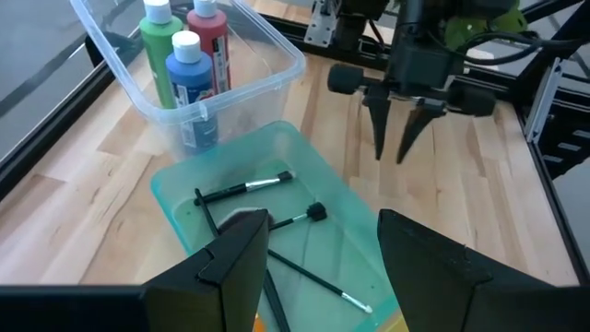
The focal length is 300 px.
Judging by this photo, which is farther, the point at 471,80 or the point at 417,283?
the point at 471,80

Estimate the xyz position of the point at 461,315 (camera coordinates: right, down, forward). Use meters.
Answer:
(0.034, 0.031, 0.062)

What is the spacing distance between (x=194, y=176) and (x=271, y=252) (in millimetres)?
131

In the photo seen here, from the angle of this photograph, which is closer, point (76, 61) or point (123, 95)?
point (123, 95)

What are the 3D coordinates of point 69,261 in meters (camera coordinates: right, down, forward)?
(-0.250, 0.101, 0.323)

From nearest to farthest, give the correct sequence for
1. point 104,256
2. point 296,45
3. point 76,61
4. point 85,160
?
point 104,256
point 85,160
point 296,45
point 76,61

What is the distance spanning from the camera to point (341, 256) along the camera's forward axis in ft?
1.21

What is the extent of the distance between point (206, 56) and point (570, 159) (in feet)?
2.68

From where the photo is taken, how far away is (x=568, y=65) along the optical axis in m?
0.70

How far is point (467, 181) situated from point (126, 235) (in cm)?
49.3

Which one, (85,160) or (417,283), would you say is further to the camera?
(85,160)

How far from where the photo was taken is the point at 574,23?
1.613 ft

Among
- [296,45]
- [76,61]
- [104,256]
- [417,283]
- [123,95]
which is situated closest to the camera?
[417,283]

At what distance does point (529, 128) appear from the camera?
0.56 metres

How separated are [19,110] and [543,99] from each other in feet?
6.80

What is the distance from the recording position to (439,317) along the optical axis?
0.07 metres

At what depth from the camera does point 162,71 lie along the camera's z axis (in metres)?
0.39

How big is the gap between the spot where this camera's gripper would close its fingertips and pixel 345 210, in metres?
0.29

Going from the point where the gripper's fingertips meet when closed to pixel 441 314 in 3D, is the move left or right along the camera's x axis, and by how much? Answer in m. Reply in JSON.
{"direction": "right", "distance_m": 0.023}

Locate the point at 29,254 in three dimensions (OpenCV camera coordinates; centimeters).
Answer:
(-29.1, 9.4, 32.1)

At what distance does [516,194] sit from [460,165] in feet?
0.31

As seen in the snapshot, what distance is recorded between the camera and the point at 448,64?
28.3 centimetres

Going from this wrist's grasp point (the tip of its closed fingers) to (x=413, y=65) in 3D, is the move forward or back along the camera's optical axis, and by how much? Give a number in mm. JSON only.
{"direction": "forward", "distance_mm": 185}

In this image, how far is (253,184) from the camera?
0.40 metres

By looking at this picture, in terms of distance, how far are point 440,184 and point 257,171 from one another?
281 mm

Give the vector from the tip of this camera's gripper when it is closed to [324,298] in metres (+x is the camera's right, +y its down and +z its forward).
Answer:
(0.020, 0.128, 0.229)

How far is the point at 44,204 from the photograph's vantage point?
0.36 metres
